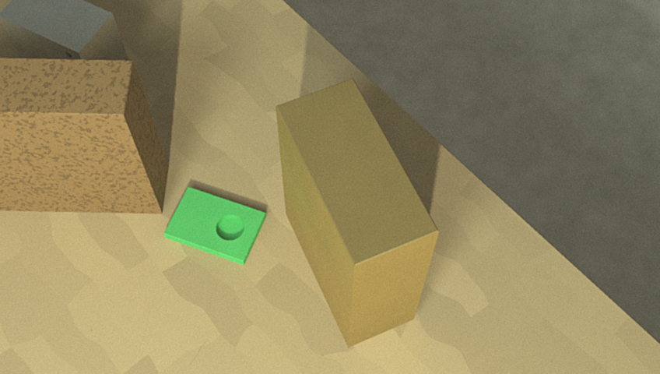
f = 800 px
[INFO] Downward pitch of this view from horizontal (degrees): 61
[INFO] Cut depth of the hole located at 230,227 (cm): 0.7
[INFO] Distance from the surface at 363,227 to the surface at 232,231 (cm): 20.3
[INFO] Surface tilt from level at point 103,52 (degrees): 90
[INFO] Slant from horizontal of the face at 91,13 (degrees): 0
